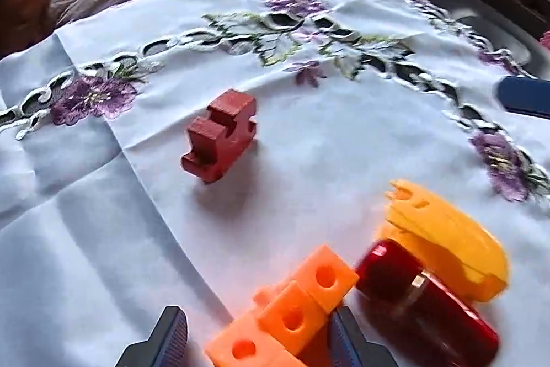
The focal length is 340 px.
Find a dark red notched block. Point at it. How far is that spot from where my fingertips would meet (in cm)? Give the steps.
Where the fingertips would meet: pixel (255, 311), depth: about 13.1 cm
Dark red notched block: pixel (220, 139), depth: about 14.4 cm
Ahead = object depth - fingertip depth = 14.4 - 13.1 = 1.3 cm
Right of the fingertips: about -1.5 cm
Down from the fingertips: about -7.1 cm
Distance = sqrt(ahead^2 + right^2 + down^2) = sqrt(1.3^2 + (-1.5)^2 + (-7.1)^2) = 7.4 cm
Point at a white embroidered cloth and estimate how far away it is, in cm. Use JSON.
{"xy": [54, 258], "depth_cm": 13.5}
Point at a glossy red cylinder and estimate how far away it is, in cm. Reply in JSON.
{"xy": [424, 313], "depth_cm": 11.3}
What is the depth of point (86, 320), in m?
0.12
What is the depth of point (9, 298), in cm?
12.2
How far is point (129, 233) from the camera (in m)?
0.14
